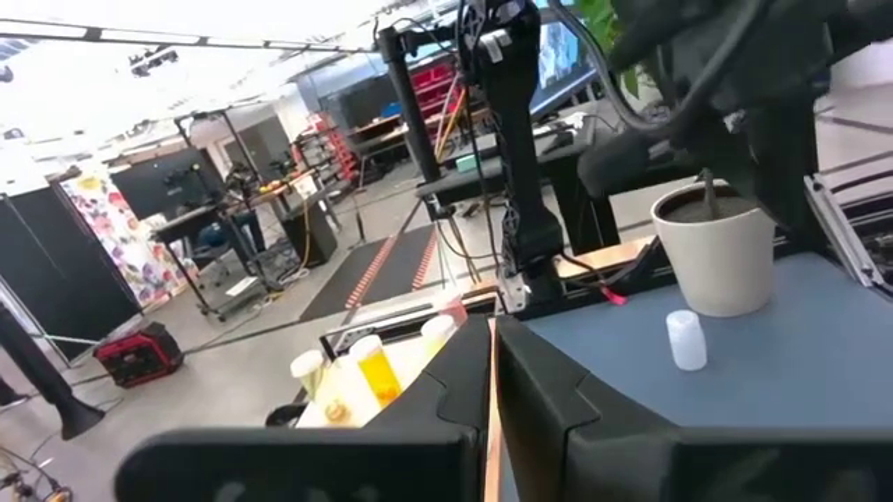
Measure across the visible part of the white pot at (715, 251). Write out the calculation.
Physical size ≈ 17.1 cm
Edge pixels: (696, 182), (750, 311)
Size in the image = sqrt((750 - 696)^2 + (311 - 182)^2) = 140 px
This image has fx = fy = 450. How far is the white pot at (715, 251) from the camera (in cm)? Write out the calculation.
Distance = focal length * physical size / size in the image = 450 * 17.1 / 140 = 55.0 cm
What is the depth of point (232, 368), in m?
3.038
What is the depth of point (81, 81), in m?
4.250
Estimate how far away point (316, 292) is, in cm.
380.6
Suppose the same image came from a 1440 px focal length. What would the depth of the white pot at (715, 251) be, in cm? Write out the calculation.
Distance = focal length * physical size / size in the image = 1440 * 17.1 / 140 = 175.9 cm
